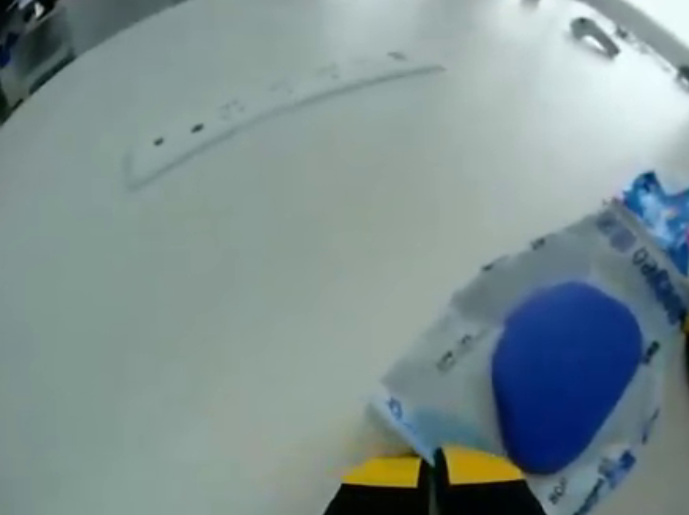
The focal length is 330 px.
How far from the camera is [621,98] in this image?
1.107 feet

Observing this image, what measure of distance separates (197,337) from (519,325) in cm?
15.6

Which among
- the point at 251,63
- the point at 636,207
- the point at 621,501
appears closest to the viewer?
the point at 621,501

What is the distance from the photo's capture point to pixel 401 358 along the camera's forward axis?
14.8 cm

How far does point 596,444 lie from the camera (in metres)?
0.107

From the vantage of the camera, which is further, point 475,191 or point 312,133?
point 312,133

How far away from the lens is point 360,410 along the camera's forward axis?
13.6cm

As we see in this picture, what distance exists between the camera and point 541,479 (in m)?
0.103

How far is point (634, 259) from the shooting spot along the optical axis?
6.07 inches

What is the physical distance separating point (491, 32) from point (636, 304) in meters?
0.436

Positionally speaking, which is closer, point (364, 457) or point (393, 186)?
point (364, 457)

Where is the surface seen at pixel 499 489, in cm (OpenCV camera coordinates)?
(3.9, 6.2, 6.7)

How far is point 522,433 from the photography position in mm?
111

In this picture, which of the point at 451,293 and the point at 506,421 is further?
the point at 451,293

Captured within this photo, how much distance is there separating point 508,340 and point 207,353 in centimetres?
14.2

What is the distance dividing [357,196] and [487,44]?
0.332m

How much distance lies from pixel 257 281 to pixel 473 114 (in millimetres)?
215

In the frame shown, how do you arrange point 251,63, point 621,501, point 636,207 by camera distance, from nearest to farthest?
point 621,501, point 636,207, point 251,63

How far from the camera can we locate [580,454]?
106 mm

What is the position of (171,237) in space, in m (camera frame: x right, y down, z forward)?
(-0.106, -0.016, 0.184)

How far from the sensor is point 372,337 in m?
0.153

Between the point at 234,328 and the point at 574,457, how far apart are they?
0.570ft

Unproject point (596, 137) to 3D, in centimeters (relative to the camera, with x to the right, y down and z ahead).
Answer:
(24.7, -13.8, 25.8)
